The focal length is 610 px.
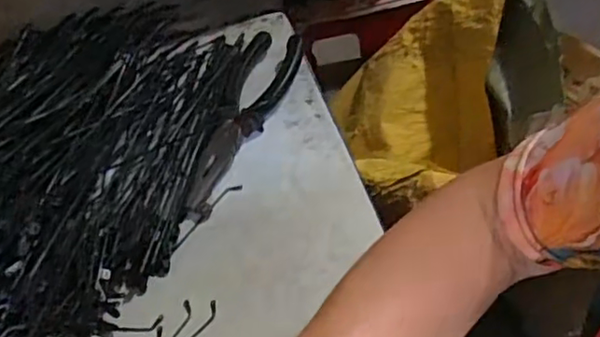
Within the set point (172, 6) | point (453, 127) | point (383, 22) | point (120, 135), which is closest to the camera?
point (120, 135)

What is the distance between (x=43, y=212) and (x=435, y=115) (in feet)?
1.708

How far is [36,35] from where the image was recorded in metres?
0.514

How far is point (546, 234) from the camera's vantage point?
0.304m

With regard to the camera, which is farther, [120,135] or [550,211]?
[120,135]

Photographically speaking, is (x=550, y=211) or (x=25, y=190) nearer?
(x=550, y=211)

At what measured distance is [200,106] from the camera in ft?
1.585

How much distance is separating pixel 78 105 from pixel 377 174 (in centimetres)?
29.5

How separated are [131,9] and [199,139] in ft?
0.500

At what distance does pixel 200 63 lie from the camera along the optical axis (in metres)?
0.521

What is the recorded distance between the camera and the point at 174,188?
1.458 feet

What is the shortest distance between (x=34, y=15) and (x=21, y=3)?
14 millimetres

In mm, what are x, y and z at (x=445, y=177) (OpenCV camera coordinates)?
(135, 9, 556)

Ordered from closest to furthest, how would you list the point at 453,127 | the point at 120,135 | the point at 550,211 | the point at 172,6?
the point at 550,211, the point at 120,135, the point at 172,6, the point at 453,127

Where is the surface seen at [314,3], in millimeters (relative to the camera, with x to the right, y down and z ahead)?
(25, -277, 1005)

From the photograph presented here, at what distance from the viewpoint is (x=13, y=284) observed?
0.381 metres

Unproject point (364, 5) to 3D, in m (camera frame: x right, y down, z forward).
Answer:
(0.112, -0.283, 1.036)

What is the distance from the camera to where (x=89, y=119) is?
450 millimetres

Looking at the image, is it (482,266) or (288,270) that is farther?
(288,270)

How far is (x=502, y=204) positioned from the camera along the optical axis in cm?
31.8

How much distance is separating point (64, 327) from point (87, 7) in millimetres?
275

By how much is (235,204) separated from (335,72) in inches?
48.28

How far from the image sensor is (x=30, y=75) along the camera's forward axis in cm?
48.0
